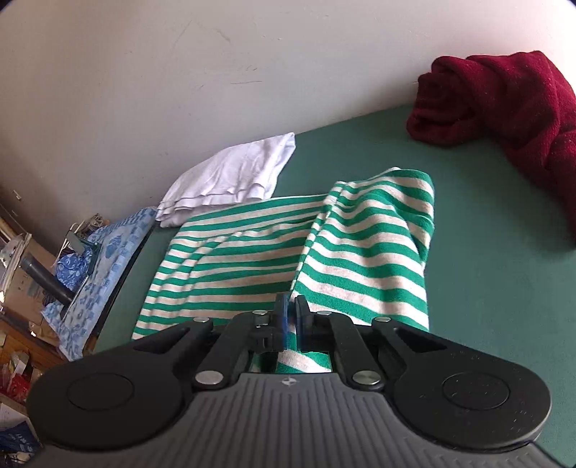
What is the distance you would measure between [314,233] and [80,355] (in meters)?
0.563

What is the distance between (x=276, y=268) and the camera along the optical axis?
0.272m

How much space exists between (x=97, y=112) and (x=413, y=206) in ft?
2.393

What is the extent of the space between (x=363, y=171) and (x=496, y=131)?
6.93 inches

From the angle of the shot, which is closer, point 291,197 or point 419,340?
point 419,340

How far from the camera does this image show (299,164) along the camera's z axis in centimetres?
39.3

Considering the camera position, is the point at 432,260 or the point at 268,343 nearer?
the point at 268,343

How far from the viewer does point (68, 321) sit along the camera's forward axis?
50.1 centimetres

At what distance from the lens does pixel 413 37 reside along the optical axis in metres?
0.285

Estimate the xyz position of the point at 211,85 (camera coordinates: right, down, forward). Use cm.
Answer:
(-14.7, -28.0, 42.5)

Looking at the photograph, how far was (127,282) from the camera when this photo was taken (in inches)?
16.77

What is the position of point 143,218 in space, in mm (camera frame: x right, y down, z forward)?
(-385, -47, 625)

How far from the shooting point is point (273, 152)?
1.259ft

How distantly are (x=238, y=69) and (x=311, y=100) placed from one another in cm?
14.2

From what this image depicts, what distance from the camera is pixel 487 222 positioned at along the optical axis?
19.1 centimetres

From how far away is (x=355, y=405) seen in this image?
48mm
